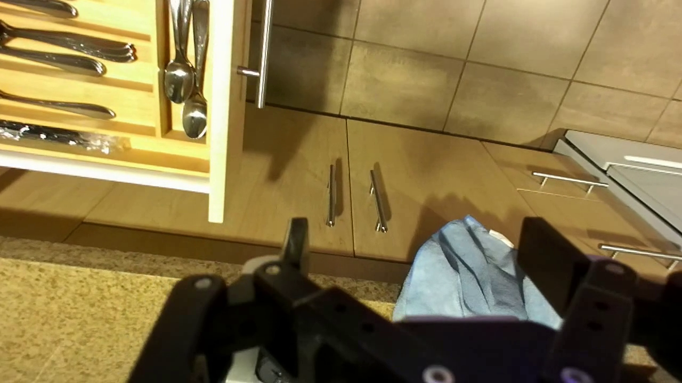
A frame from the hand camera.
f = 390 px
Prompt: How much further from the lens than point (84, 271) is point (543, 25) in m? Roughly is fine.
Response: Roughly 0.67m.

Prompt: Is the gap between the camera and point (381, 143) smaller than 0.6m? Yes or no?
Response: No.

Prompt: Which of point (120, 199) and point (430, 246) is at the greater distance from the camera?
Response: Point (120, 199).

